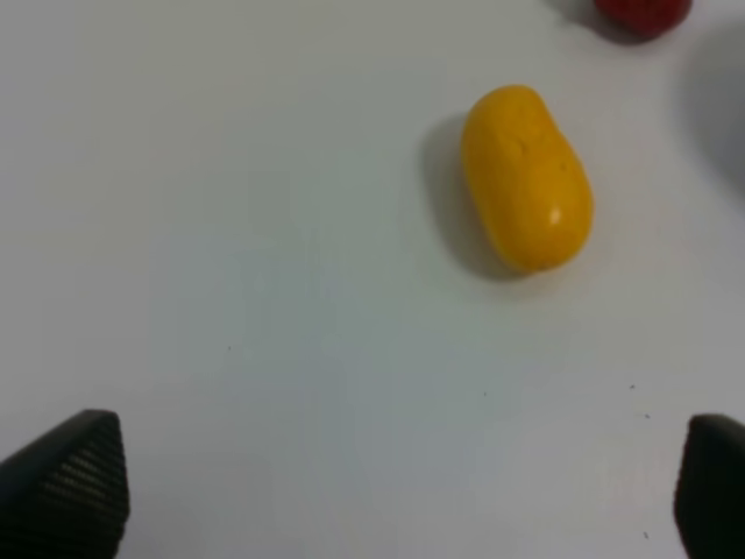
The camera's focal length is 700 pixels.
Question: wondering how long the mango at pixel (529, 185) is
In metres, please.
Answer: Around 0.101 m, longest side.

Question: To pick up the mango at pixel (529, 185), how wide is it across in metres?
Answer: Probably around 0.057 m.

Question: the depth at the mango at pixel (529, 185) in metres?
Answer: Somewhere near 0.358 m.

